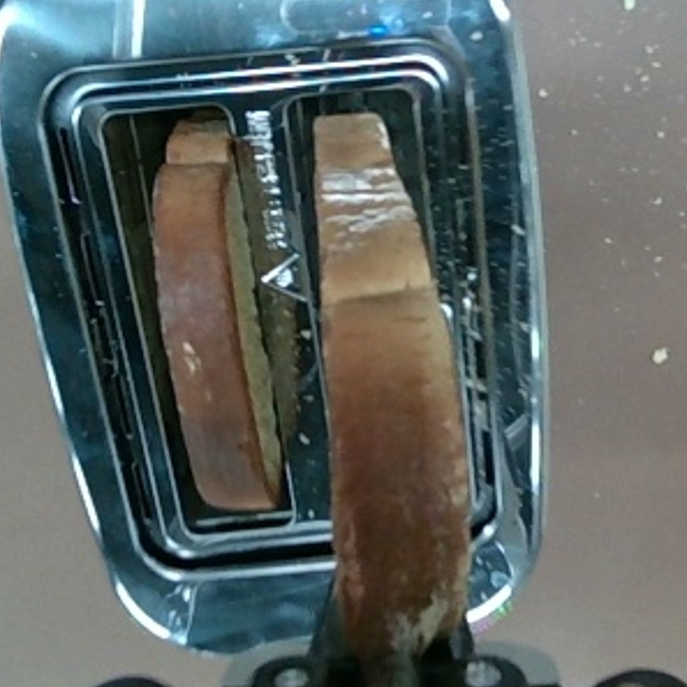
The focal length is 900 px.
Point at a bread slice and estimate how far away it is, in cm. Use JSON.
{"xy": [200, 234], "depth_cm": 21.8}
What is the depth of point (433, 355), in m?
0.12
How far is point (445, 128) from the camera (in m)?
0.25
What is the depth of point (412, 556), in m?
0.12
